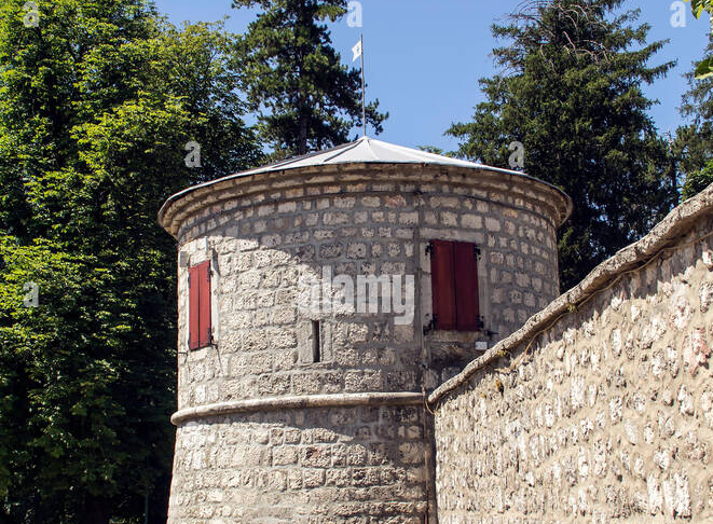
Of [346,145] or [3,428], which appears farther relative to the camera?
[3,428]

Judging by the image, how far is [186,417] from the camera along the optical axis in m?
13.6

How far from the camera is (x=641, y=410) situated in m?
5.33

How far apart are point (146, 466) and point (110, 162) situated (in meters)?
7.25

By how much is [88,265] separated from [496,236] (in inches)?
456

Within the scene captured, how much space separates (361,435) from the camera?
39.4ft

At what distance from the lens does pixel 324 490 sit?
11.9 m

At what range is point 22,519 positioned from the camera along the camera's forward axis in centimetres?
2351

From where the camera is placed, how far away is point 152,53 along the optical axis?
24686mm

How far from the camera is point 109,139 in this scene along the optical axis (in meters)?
21.5

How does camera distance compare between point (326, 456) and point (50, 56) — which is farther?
point (50, 56)

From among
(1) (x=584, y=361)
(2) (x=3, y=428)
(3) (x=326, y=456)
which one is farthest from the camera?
(2) (x=3, y=428)

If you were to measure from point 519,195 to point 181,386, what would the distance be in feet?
19.1

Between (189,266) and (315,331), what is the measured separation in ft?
8.53

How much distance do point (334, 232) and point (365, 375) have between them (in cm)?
197

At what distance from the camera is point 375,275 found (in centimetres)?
1239

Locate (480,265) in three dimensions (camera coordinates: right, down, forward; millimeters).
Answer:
(1712, 62, 12822)

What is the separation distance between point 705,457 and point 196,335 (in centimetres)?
990

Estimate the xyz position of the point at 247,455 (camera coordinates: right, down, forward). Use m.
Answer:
(-1.48, 2.63, 12.40)

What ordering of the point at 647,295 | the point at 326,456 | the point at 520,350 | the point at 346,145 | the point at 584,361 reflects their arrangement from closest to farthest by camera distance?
the point at 647,295
the point at 584,361
the point at 520,350
the point at 326,456
the point at 346,145

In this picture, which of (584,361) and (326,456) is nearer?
(584,361)

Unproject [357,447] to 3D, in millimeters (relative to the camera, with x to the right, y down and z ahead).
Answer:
(14, 2441, 11968)

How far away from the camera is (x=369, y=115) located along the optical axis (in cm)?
3345
